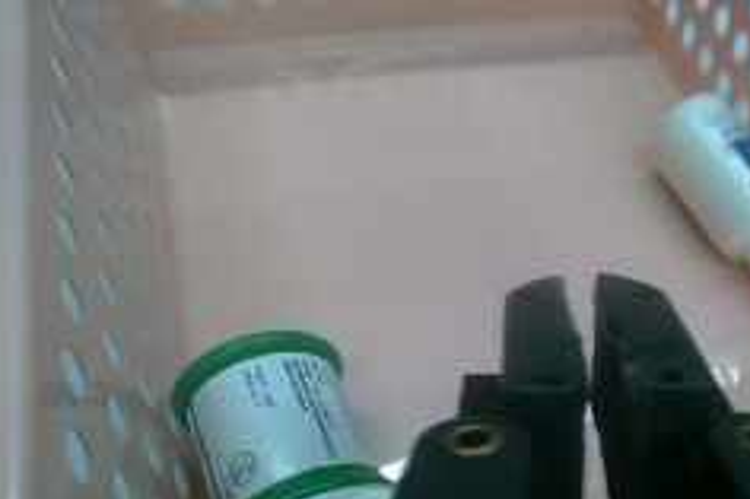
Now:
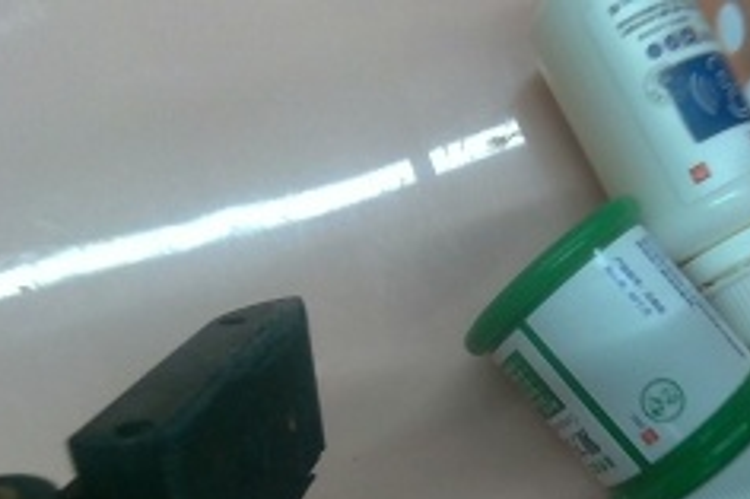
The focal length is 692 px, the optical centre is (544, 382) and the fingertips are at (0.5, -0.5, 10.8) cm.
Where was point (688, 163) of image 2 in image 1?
[748, 180]
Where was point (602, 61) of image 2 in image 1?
[697, 141]
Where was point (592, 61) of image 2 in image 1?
[691, 143]
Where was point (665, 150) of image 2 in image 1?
[734, 174]
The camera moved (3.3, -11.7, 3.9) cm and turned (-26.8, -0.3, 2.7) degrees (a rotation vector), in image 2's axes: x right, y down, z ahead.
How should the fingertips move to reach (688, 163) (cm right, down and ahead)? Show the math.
Match in image 1: (748, 180)
Lens distortion: small
With the camera's turn undone = (748, 180) rotated by (26.8, 0.3, -2.7) degrees = (796, -280)
Disparity in y = -280 − 163 = -443 px
Pixels from centre = -280 − 382 = -662 px
Depth = (focal length × move down − pixels from centre × move ahead) ÷ disparity = (692 × (-11.7) − (-662) × 3.9) ÷ (-443) = (-8096.4 − (-2581.8)) ÷ (-443) = -5514.6 ÷ (-443) = 12.4 cm
Right of the camera = (x − centre x) × depth ÷ focal length = (688 − 544) × 12.4 ÷ 692 = 2.6 cm
Down from the camera = (y − centre y) × depth ÷ focal length = (163 − 382) × 12.4 ÷ 692 = -3.9 cm
Offset = (right, down, depth) − fingertips = (2.6, -3.9, 12.4) − (0.5, -0.5, 10.8) = (2.1, -3.4, 1.6) cm
Between the fingers? no
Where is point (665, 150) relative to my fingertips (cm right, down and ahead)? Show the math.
Match in image 1: (734, 174)
Lens distortion: small
With the camera's turn undone = (734, 174) rotated by (26.8, 0.3, -2.7) degrees = (778, -290)
Disparity in y = -290 − 150 = -440 px
Pixels from centre = -290 − 382 = -672 px
Depth = (focal length × move down − pixels from centre × move ahead) ÷ disparity = (692 × (-11.7) − (-672) × 3.9) ÷ (-440) = (-8096.4 − (-2620.8)) ÷ (-440) = -5475.6 ÷ (-440) = 12.4 cm
Right of the camera = (x − centre x) × depth ÷ focal length = (665 − 544) × 12.4 ÷ 692 = 2.2 cm
Down from the camera = (y − centre y) × depth ÷ focal length = (150 − 382) × 12.4 ÷ 692 = -4.2 cm
Offset = (right, down, depth) − fingertips = (2.2, -4.2, 12.4) − (0.5, -0.5, 10.8) = (1.7, -3.7, 1.6) cm
Between the fingers? no
